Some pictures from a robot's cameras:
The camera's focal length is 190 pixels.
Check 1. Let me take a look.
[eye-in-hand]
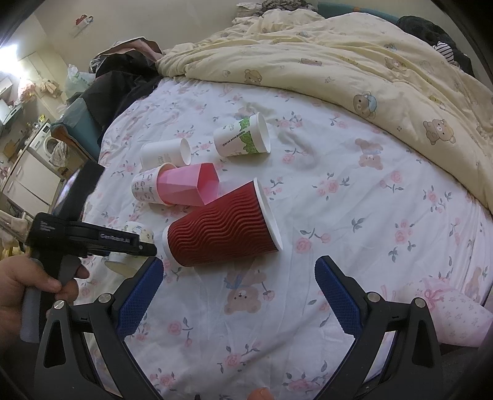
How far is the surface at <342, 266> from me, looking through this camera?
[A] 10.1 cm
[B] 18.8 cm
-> [B] 18.8 cm
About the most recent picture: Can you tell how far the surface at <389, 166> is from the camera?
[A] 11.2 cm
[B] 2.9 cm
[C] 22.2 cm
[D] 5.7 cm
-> [C] 22.2 cm
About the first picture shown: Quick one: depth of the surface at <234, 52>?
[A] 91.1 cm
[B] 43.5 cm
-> [B] 43.5 cm
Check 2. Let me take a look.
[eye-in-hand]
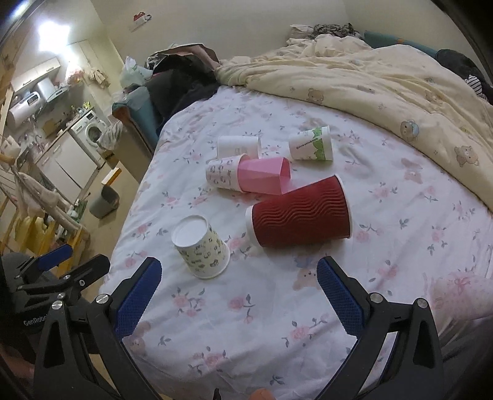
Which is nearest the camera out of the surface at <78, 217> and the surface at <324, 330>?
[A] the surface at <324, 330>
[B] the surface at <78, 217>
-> [A] the surface at <324, 330>
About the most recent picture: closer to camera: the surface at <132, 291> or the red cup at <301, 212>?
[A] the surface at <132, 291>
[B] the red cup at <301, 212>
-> [A] the surface at <132, 291>
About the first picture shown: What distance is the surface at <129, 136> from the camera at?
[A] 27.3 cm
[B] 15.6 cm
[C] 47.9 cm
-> [C] 47.9 cm
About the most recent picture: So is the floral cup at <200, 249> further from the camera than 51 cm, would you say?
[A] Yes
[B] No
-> [B] No
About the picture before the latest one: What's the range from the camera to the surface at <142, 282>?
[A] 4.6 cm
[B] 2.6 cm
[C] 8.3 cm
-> [C] 8.3 cm
